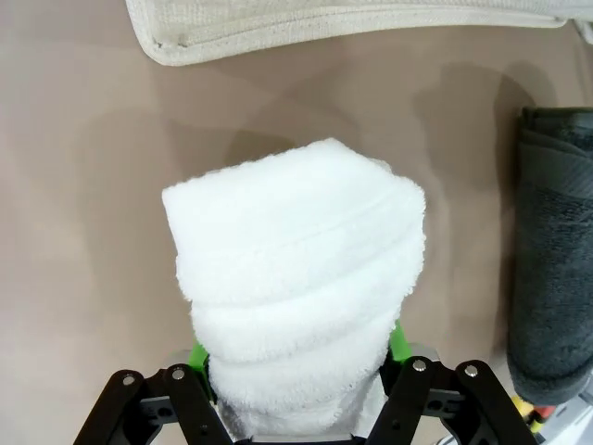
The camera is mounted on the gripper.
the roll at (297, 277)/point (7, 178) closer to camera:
The roll at (297, 277)
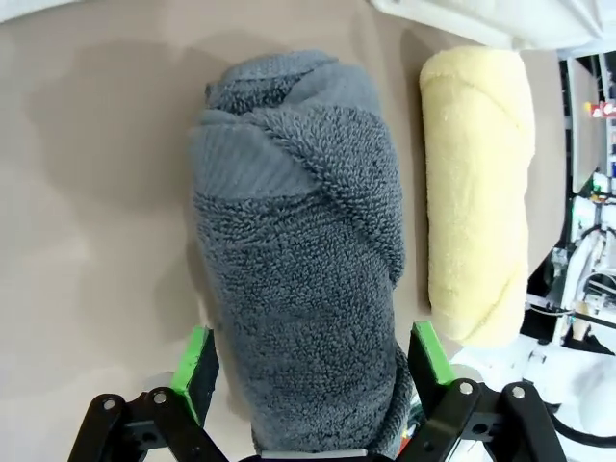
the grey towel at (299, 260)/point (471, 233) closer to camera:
The grey towel at (299, 260)
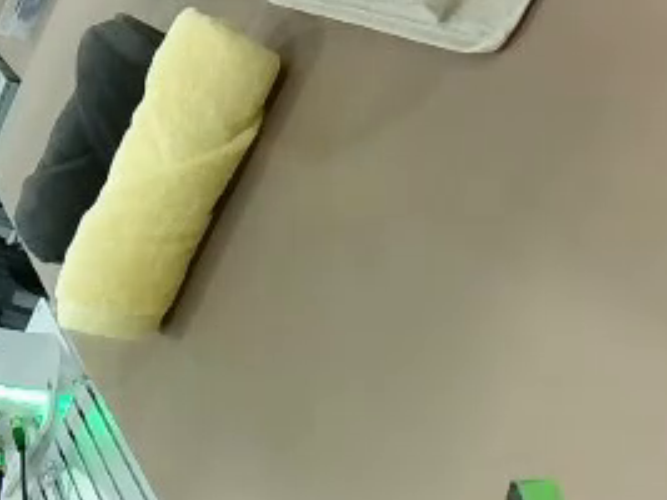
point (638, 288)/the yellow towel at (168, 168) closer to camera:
Point (638, 288)
